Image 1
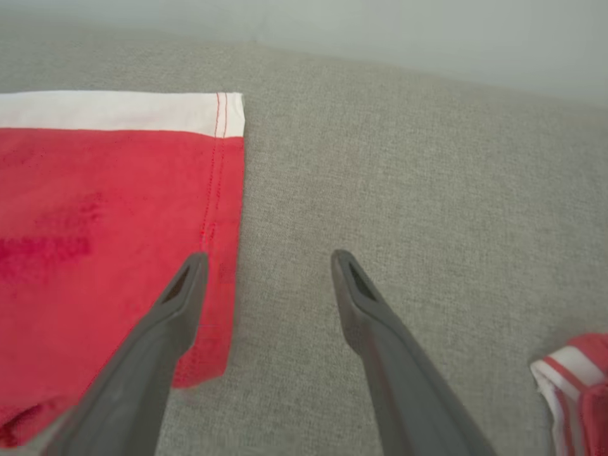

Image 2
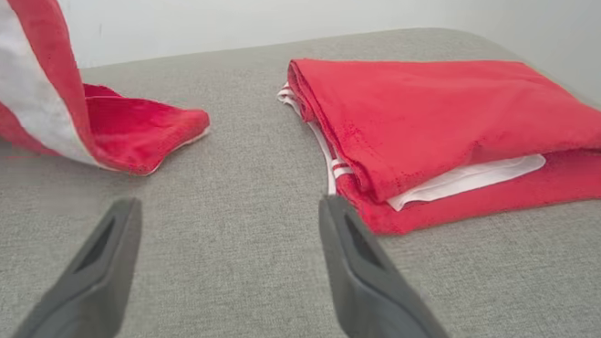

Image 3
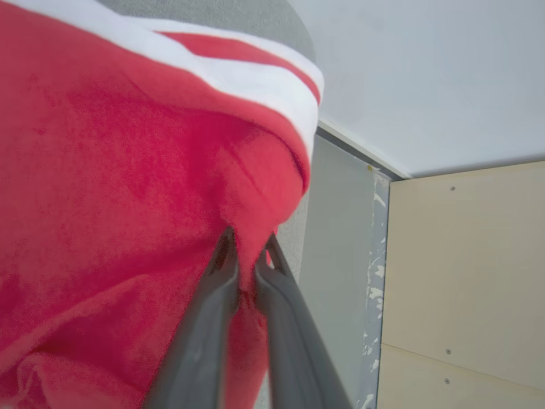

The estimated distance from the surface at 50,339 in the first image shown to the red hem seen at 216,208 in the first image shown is 0.10 metres.
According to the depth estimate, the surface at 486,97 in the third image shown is 0.62 metres from the camera.
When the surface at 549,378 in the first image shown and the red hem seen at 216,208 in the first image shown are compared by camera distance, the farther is the red hem seen at 216,208 in the first image shown.
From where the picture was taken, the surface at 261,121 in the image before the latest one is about 0.35 metres away.
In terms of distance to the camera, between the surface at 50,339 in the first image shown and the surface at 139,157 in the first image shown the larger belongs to the surface at 139,157 in the first image shown.
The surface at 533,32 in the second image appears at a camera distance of 0.78 metres.
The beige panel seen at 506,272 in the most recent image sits 0.68 metres from the camera.
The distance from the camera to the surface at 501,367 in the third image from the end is 0.13 metres.
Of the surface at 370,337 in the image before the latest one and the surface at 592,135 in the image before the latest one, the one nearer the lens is the surface at 370,337 in the image before the latest one.
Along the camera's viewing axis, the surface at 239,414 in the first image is 0.12 metres out.
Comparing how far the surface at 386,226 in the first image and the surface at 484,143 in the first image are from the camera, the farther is the surface at 484,143 in the first image.
